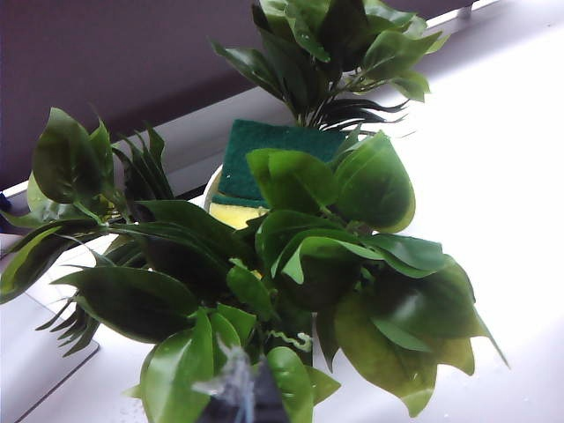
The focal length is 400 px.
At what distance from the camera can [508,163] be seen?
1.581 feet

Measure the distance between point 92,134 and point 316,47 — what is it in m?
0.18

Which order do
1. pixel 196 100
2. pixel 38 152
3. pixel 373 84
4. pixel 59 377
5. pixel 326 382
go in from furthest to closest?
pixel 196 100 > pixel 59 377 > pixel 373 84 > pixel 38 152 > pixel 326 382

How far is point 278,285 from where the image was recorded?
19.4cm

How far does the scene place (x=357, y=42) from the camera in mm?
308

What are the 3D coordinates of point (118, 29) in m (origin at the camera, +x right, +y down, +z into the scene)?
(-0.194, -0.208, 0.456)

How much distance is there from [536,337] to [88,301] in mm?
376

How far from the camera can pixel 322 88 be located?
336mm

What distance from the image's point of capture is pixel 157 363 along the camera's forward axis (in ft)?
0.63

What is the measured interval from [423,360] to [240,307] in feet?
0.33

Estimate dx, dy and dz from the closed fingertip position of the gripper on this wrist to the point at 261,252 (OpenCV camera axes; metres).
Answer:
(-0.004, -0.019, 0.091)

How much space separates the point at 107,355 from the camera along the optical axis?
1.419 feet

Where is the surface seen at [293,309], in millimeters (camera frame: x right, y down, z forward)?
(2, 49, 201)

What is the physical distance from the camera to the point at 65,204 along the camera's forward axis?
278 mm

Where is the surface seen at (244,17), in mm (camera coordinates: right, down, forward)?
(-56, -244, 501)

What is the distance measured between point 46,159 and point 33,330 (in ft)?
0.98

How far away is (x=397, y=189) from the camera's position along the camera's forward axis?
210mm

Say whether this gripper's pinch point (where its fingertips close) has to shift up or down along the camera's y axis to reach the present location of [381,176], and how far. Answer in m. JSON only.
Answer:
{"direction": "up", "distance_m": 0.057}

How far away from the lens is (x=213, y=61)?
528 mm

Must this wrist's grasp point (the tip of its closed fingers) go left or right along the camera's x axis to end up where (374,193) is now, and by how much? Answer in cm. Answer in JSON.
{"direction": "right", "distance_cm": 5.5}

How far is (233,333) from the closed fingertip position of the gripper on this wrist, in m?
0.09

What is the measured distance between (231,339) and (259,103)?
0.46 meters

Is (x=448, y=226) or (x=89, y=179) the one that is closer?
(x=89, y=179)

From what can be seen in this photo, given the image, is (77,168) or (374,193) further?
(77,168)

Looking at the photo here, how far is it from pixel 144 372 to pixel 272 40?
0.25 metres

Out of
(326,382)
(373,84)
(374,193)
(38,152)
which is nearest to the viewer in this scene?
(326,382)

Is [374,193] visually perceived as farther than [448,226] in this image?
No
